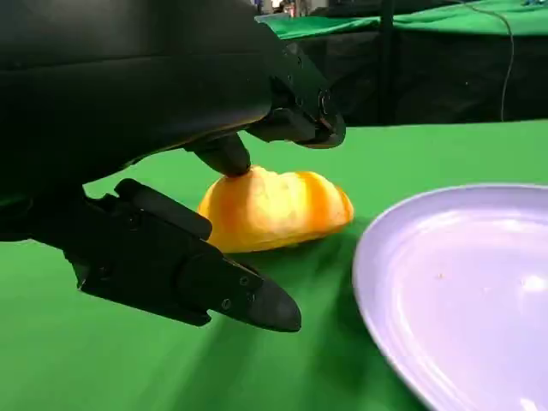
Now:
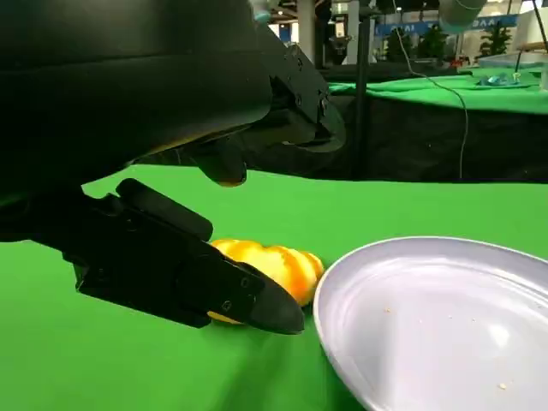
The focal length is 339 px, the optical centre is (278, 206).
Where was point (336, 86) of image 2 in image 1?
[358, 20]
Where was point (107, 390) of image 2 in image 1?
[116, 379]
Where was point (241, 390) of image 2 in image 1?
[270, 378]
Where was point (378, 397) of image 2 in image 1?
[443, 386]
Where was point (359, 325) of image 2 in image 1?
[409, 294]
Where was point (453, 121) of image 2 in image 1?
[495, 51]
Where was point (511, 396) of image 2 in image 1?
out of view
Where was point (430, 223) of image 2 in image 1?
[481, 168]
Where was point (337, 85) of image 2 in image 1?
[359, 19]
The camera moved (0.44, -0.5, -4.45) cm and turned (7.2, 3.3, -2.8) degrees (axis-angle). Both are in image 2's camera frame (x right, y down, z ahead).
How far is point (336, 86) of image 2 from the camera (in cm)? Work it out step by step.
Same point in image 1: (358, 20)
Lens distortion: small
Corrected for the turn = (358, 20) rotated by (-7.2, -3.3, 2.8) degrees = (341, 77)
Disparity in y = 77 - 86 = -9 px, too small to triangulate
Depth by eye ≈ 79.2 cm
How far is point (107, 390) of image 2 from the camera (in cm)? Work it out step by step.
Same point in image 1: (116, 379)
Lens distortion: small
Corrected for the turn = (116, 379) rotated by (-7.2, -3.3, 2.8) degrees = (67, 434)
Disparity in y = 434 - 390 = 44 px
Pixels from centre = 434 - 206 = 228 px
Depth = (focal length × move down - pixels from centre × move ahead) / disparity = (339 × (-0.5) - 228 × (-4.45)) / 44 = (-169.5 - (-1014.6)) / 44 = 845.1 / 44 = 19.2 cm
